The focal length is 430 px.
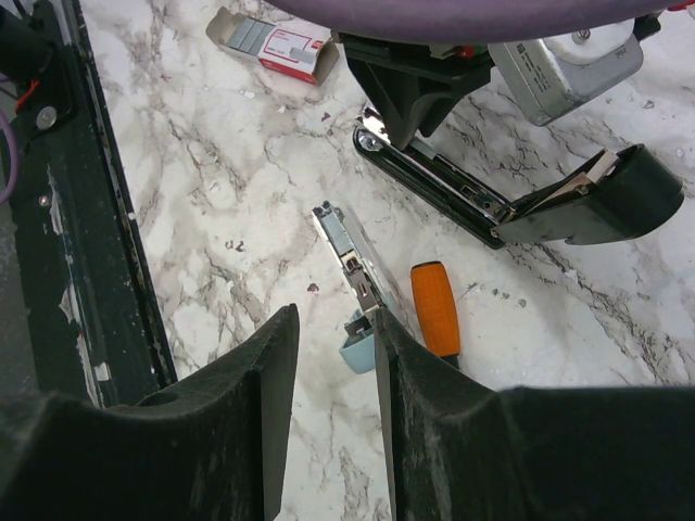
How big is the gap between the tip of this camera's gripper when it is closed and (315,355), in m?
0.186

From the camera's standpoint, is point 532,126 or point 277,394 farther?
point 532,126

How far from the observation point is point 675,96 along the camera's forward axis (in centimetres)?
29.3

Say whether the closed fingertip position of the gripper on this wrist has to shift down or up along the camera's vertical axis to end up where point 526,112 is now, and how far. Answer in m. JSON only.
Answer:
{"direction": "up", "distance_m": 0.078}

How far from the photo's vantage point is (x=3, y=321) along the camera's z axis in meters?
0.430

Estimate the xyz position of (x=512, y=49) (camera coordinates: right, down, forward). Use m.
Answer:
(0.059, -0.079, 0.155)

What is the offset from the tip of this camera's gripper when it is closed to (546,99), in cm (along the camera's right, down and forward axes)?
(7.8, -8.0, 0.6)

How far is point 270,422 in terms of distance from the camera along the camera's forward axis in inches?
3.99

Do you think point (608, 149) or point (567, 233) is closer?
point (567, 233)

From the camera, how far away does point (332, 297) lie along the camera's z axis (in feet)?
1.094

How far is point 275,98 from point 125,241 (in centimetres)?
20.0

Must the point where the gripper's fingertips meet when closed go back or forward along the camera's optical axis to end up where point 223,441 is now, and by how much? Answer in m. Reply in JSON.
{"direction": "back", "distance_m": 0.083}

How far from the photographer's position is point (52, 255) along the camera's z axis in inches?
16.92

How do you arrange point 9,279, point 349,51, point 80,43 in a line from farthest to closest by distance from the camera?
point 80,43, point 9,279, point 349,51

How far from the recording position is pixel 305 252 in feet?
1.145

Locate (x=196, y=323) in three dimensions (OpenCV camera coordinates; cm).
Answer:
(-13.3, 5.2, 36.4)

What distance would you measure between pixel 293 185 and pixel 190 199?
0.105m

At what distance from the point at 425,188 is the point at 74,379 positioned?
1.166 ft

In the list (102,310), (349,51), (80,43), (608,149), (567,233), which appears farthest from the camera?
(80,43)

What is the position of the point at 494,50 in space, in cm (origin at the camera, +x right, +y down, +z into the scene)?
(5.5, -8.2, 16.2)

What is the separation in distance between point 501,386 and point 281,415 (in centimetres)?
20.9

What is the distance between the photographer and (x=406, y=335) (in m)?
0.116

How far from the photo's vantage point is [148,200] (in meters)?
0.413

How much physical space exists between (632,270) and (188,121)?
403 mm

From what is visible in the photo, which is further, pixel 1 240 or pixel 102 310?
pixel 1 240

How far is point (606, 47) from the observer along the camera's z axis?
0.144 m

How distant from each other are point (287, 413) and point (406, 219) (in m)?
0.227
